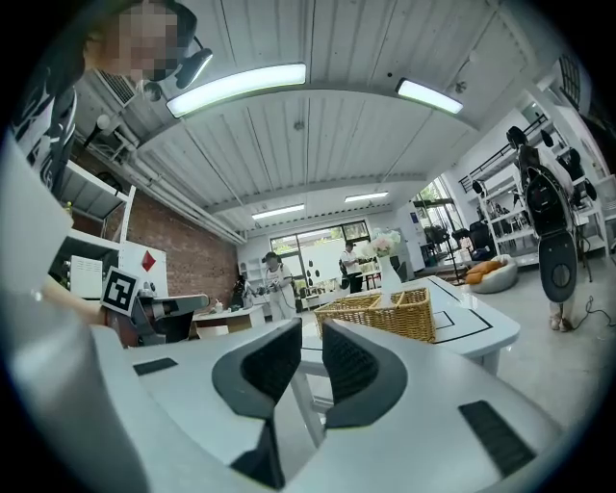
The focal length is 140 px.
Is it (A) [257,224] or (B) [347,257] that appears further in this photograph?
(A) [257,224]

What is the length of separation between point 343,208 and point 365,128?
298.9cm

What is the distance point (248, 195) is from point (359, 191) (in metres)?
2.877

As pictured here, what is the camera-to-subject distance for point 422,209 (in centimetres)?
481.8

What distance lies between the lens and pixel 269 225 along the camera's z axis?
4798mm

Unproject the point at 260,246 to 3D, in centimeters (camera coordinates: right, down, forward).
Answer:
(-165.2, -5.2, 460.8)

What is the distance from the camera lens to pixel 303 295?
4600mm

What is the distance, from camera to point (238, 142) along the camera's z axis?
5.539 feet

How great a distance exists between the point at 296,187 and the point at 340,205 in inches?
75.78

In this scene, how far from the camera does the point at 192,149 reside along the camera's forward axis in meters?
1.502

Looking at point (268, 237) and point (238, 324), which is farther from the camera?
point (268, 237)

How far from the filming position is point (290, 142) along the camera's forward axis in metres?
1.911

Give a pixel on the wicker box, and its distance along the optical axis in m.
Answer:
(380, 314), 0.296 m

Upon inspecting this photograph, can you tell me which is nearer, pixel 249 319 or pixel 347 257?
pixel 249 319

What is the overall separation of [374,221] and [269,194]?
149.25 inches

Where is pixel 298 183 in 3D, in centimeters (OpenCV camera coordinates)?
(-25.6, -139.7, 298.8)

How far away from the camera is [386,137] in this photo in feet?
6.635

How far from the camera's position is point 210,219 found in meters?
2.659
